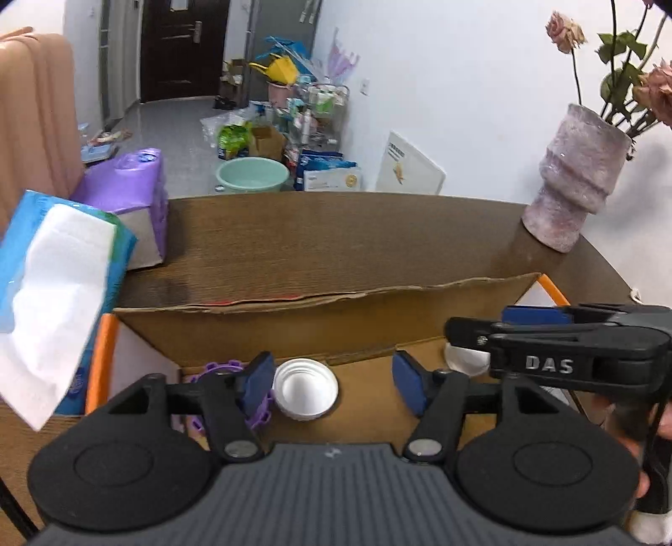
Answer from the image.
The point at x=275, y=268 has a depth from the camera of 11 inches.
Judging by eye, the point at x=136, y=90 is 120 inches from the camera.
The point at x=372, y=378 is at a depth of 9 inches.
From the lens, the point at x=243, y=107 is about 97 inches away.
Between the point at x=430, y=436 and the point at x=238, y=137, the one that lies farther from the camera is the point at x=238, y=137.
The vector from the point at x=275, y=268 to the point at x=430, y=436 has a length of 10 inches.
The distance from the point at x=372, y=378 to the point at x=426, y=127 is 44 inches.
Measured in 3D, the distance from the point at x=238, y=137 to the point at x=243, y=107 is 27 inches.
